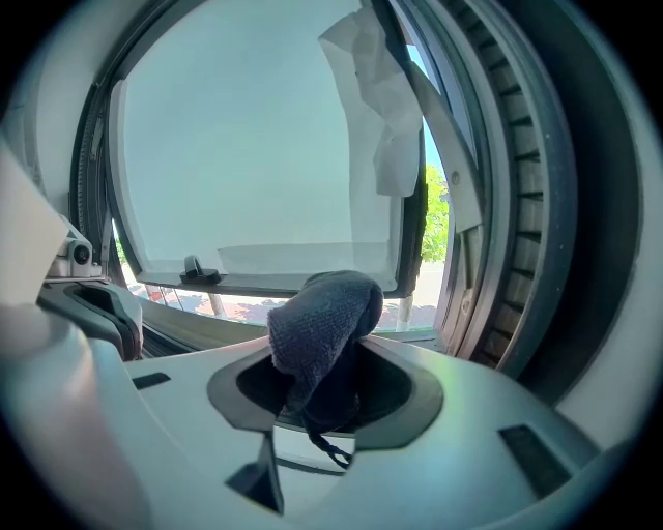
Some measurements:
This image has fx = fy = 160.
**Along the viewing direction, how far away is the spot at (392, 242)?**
21.1 centimetres

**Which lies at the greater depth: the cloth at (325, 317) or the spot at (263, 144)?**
the spot at (263, 144)

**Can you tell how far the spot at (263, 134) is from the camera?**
18.2 centimetres

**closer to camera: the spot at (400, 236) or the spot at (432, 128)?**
the spot at (432, 128)

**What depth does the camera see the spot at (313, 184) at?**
20.6 centimetres

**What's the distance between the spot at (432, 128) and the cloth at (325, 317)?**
16.5 centimetres

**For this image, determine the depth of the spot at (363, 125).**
14.7 centimetres

